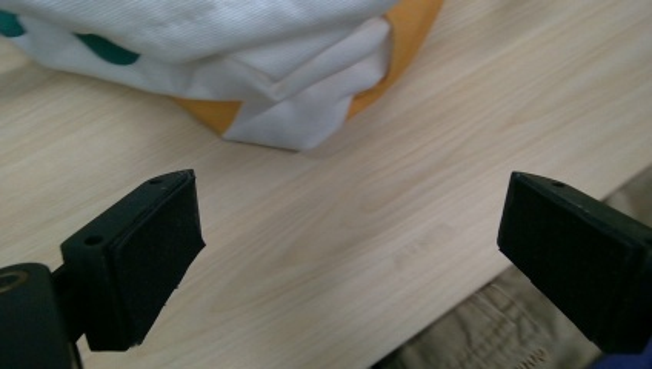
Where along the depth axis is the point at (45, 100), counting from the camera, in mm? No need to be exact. 177 mm
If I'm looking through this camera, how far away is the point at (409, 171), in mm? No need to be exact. 190 mm
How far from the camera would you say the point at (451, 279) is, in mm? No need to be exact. 184 mm
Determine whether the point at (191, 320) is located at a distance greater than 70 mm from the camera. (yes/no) yes
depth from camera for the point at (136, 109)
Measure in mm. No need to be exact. 181 mm
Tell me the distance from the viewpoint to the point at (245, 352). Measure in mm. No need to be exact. 168 mm
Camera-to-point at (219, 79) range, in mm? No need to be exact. 145 mm
